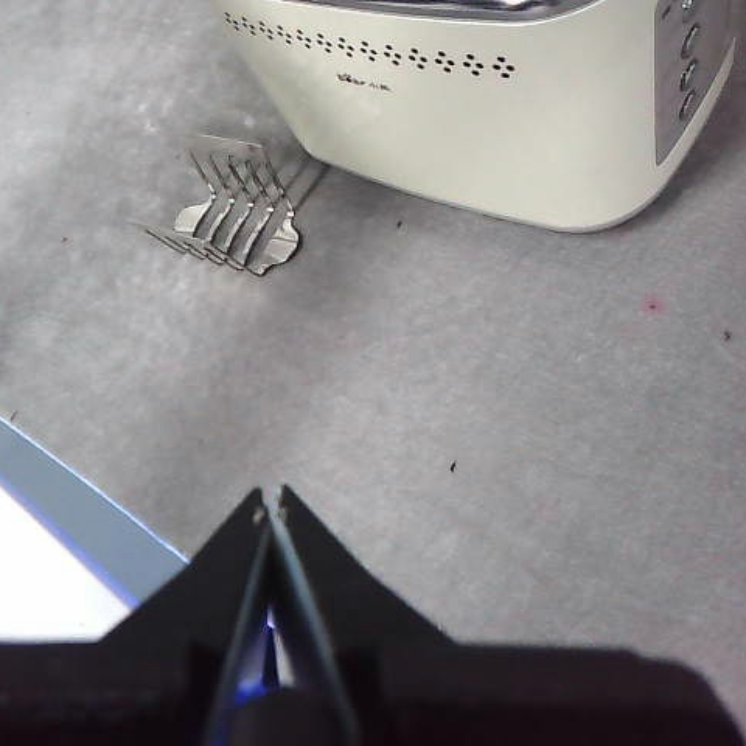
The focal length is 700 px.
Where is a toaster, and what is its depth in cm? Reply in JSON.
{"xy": [493, 126], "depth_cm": 32.9}
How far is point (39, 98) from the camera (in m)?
0.70
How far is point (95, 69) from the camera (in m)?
0.68
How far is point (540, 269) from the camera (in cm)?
40.7
